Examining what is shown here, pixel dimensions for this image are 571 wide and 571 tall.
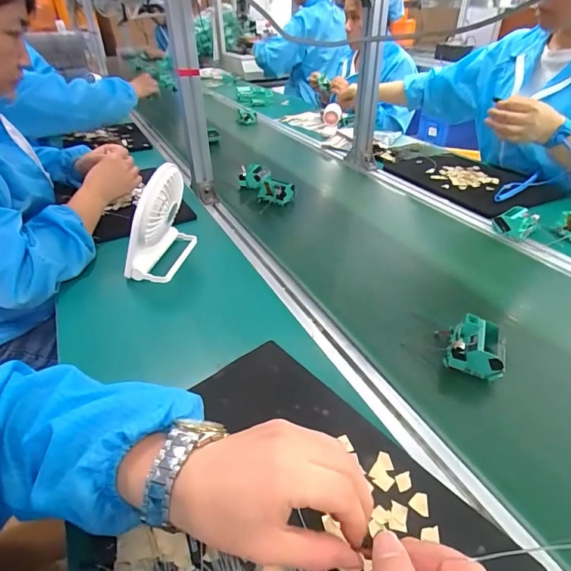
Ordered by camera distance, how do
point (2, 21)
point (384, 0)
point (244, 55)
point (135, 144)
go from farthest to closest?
point (244, 55) > point (135, 144) > point (384, 0) > point (2, 21)

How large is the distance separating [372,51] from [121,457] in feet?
3.077

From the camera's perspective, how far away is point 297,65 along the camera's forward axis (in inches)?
79.87

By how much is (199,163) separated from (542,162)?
38.76 inches

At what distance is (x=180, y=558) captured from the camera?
0.277 metres

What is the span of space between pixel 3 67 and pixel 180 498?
745 mm

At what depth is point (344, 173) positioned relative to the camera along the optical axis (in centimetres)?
107.9

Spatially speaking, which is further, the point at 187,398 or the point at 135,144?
the point at 135,144

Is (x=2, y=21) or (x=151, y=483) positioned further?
(x=2, y=21)

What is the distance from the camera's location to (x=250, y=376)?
17.25 inches

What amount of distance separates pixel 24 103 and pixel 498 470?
1374 mm

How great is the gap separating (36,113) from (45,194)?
0.526 metres

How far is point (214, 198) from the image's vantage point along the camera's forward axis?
2.887 ft

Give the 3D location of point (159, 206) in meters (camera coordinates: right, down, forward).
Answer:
(-0.183, -0.115, 0.558)

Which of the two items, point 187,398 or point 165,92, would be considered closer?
point 187,398

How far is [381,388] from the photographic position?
1.451ft

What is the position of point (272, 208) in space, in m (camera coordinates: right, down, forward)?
(-0.028, -0.169, 0.843)

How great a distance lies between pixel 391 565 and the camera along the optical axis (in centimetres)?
20.5

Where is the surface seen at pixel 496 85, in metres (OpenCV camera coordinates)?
(0.547, -0.517, 0.994)

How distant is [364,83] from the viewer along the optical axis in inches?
37.56

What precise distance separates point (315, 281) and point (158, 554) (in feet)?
1.673

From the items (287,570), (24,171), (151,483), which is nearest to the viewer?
(151,483)

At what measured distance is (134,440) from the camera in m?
0.263
